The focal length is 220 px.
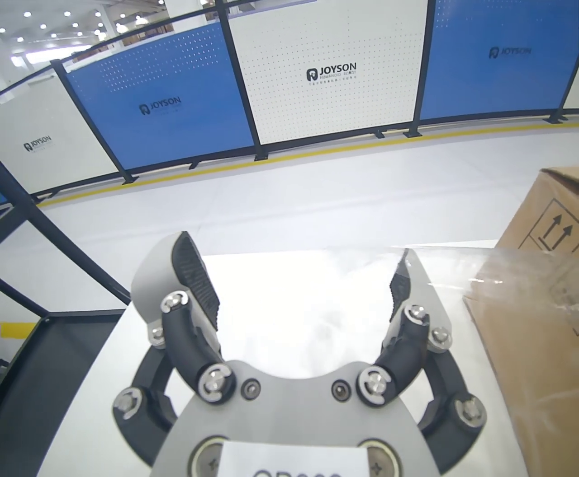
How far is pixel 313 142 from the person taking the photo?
2072mm

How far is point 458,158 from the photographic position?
1.598 meters

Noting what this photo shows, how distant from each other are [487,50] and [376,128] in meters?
1.040

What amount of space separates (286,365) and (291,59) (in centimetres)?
207.0

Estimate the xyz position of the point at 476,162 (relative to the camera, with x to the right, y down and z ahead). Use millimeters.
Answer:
(1333, -558, 1522)

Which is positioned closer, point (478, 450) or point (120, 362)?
point (478, 450)

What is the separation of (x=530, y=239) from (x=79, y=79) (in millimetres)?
2726

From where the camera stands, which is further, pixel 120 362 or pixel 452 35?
pixel 452 35

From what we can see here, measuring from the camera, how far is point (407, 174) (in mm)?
1535

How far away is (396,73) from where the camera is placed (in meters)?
1.683

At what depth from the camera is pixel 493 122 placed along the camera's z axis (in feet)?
6.396

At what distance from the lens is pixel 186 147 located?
6.726ft

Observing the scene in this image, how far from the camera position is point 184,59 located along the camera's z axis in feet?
5.155

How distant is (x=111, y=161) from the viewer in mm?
2100

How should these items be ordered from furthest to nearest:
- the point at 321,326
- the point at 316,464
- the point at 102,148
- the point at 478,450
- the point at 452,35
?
the point at 102,148, the point at 452,35, the point at 321,326, the point at 478,450, the point at 316,464

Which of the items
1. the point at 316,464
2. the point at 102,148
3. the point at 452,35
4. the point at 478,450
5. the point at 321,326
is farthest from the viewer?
the point at 102,148

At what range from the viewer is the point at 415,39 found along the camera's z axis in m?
1.519

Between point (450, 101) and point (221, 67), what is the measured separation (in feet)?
6.426

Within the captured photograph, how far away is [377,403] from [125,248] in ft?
5.857

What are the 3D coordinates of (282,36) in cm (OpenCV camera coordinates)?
(-10.1, -149.4, 151.8)

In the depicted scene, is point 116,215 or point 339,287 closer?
point 339,287

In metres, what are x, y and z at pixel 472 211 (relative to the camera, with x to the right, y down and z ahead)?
(0.992, -0.151, 1.173)

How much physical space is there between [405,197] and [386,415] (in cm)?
149.4
